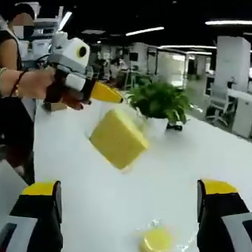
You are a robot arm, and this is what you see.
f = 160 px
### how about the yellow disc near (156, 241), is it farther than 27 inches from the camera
No.

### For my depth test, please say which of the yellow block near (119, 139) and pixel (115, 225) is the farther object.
Pixel (115, 225).

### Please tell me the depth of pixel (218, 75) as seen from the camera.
4728 millimetres.

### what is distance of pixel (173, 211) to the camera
444 millimetres.

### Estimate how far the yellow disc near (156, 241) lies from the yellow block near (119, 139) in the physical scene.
287 millimetres.

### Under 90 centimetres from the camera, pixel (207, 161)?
Yes.

